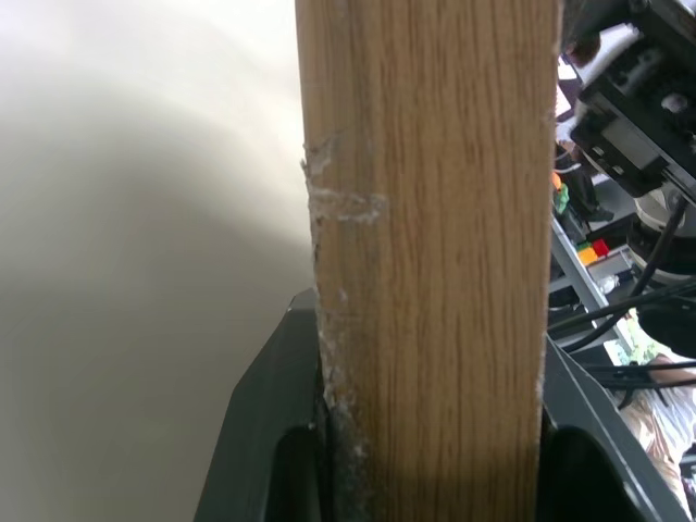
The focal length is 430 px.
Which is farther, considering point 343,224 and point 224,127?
point 224,127

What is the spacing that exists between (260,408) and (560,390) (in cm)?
4.5

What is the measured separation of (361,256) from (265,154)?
0.146 m

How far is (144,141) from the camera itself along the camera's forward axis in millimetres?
145

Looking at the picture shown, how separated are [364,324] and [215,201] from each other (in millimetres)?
116

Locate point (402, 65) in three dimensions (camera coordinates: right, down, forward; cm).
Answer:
(0.7, -2.5, 5.5)

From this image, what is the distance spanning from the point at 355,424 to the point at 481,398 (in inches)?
0.69

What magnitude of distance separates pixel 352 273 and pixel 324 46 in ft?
0.098

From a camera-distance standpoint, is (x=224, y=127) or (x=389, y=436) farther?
(x=224, y=127)

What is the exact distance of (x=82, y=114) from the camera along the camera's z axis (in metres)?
0.133

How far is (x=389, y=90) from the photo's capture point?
55 millimetres

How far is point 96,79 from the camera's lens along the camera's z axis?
0.142 metres

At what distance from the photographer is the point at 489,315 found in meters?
0.057

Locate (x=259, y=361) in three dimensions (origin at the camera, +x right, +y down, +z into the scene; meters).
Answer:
(-0.014, 0.016, 0.070)

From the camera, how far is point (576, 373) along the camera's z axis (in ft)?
0.226

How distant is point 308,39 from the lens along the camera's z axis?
0.057m

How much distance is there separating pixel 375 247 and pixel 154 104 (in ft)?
0.448

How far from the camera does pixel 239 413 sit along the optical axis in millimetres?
61

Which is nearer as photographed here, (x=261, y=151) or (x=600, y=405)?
(x=600, y=405)

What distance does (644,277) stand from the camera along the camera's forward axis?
29.7cm

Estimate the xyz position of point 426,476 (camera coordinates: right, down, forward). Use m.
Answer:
(0.011, 0.030, 0.059)
